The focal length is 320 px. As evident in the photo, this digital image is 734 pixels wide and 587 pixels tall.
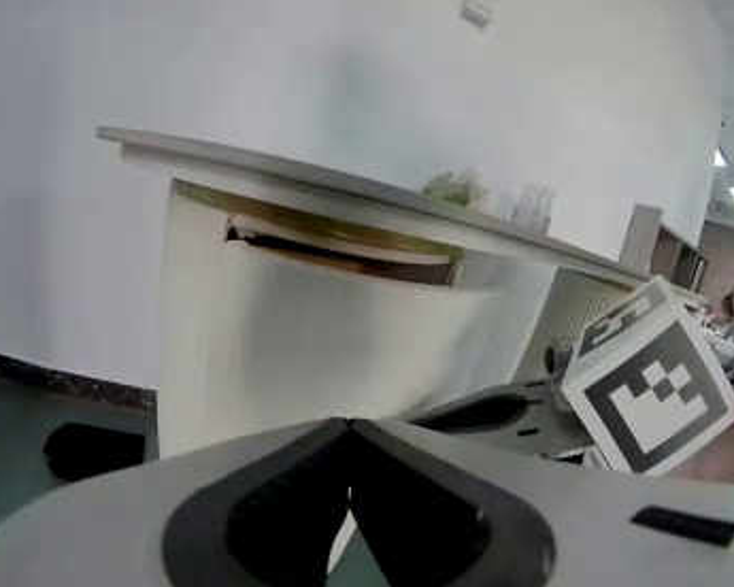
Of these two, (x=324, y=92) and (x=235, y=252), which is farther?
(x=324, y=92)

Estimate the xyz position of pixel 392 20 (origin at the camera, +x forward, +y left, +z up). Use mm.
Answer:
(635, -73, 675)

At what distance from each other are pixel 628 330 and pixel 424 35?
2.866ft

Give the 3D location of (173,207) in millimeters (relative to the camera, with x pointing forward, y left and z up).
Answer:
(286, 197, 86)

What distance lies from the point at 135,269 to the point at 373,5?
879mm

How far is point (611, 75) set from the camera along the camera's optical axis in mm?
899

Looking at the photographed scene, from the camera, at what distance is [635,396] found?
0.110 m

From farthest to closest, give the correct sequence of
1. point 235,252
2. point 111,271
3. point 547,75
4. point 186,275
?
point 547,75
point 111,271
point 186,275
point 235,252

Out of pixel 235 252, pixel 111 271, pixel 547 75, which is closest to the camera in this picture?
pixel 235 252

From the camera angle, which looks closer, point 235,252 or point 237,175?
point 237,175

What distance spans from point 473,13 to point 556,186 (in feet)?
1.996

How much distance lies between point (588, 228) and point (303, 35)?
1175 millimetres

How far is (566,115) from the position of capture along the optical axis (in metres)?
0.894

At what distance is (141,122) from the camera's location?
556mm

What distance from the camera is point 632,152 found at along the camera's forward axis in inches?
41.77

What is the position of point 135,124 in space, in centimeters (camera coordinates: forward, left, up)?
(55.2, 51.5, 37.1)

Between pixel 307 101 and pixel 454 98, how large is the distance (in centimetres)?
39.7

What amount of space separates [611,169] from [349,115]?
1.066 meters

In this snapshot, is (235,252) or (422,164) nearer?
(235,252)

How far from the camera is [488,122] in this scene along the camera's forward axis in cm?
81.5

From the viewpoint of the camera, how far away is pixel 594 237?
1.127m

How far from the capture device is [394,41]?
0.658 metres

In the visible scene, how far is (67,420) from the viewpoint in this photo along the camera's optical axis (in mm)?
643
